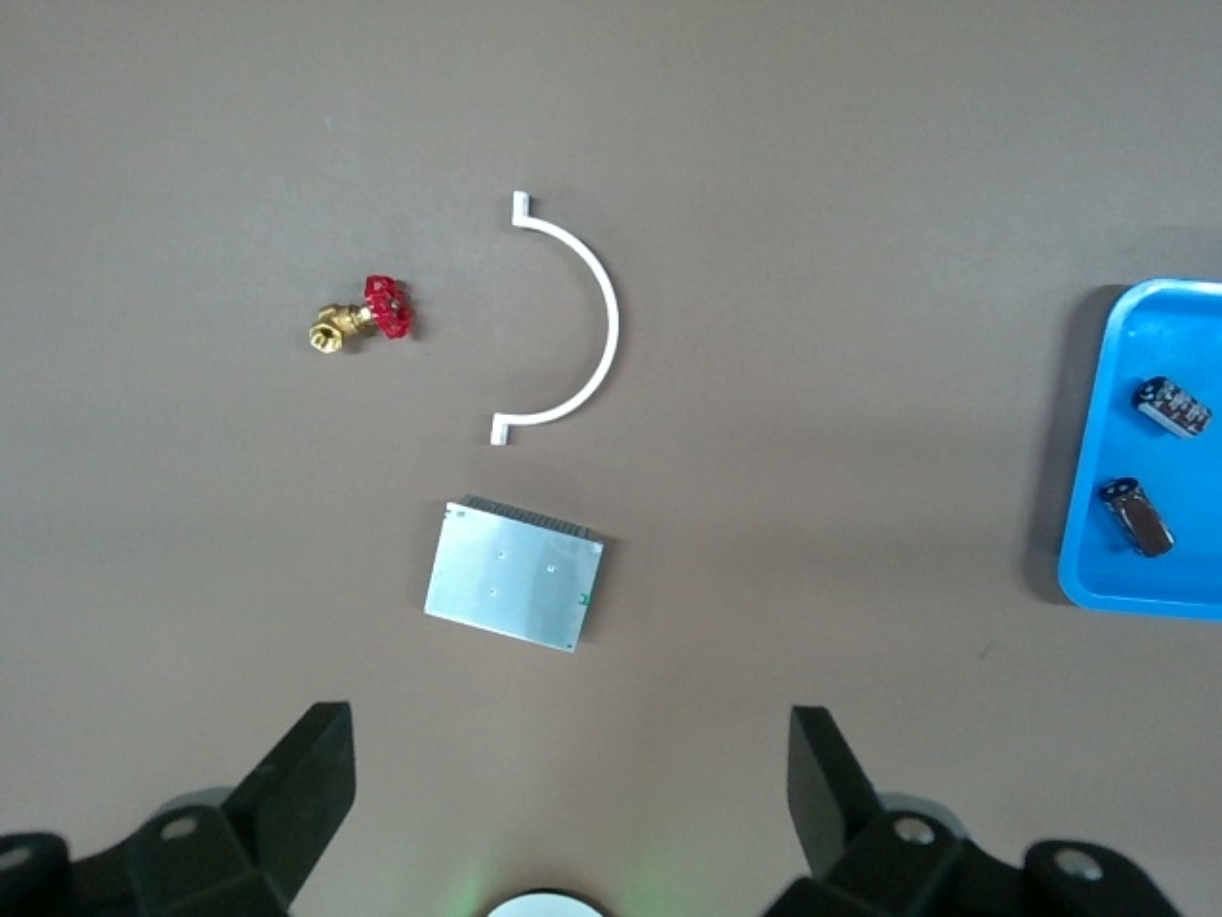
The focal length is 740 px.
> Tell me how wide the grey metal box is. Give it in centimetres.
Roughly 12.9cm.
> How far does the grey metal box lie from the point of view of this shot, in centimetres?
Roughly 60.1cm.
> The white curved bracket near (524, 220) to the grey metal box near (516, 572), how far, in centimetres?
Roughly 27.7cm.
